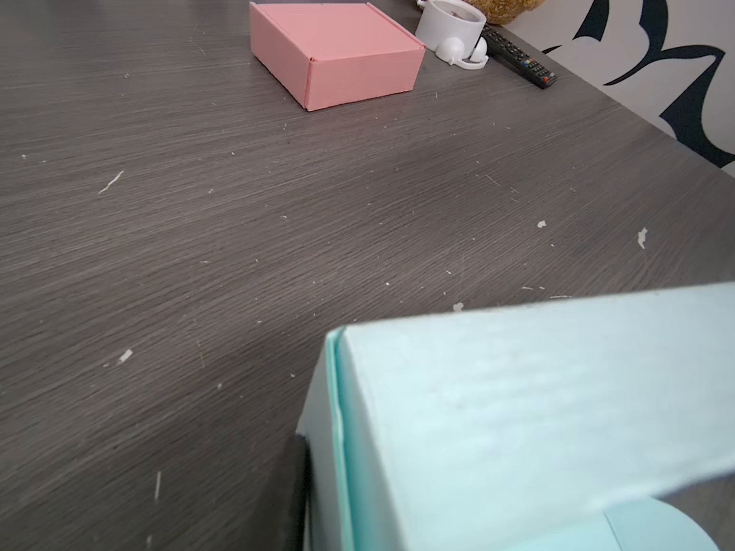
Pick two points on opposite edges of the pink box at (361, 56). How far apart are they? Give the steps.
Real size ≈ 17.4 cm
Edge pixels: (256, 56), (422, 57)
Size in the image = √((422 − 256)² + (57 − 56)²) = 166 px
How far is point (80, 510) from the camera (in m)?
0.12
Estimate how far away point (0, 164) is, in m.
0.20
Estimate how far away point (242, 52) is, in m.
0.34
